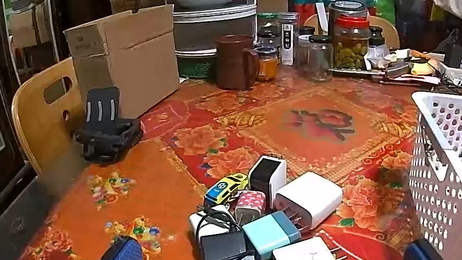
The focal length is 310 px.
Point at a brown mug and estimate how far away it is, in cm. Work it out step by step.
Position in the image: (235, 62)
Opposite edges: (215, 62), (258, 62)
Size in pixels = 258 - 215 = 43 px
Real size ≈ 10.4 cm
Distance = focal length * real size / size in pixels = 310 * 10.4 / 43 = 75.0 cm
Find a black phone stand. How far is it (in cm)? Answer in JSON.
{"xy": [106, 130], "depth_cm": 47.1}
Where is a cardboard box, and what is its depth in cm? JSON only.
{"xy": [126, 55], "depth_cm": 54.6}
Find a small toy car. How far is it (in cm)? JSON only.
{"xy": [225, 188], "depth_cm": 38.1}
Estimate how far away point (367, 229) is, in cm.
35.8
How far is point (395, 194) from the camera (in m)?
0.41
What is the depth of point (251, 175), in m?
0.37
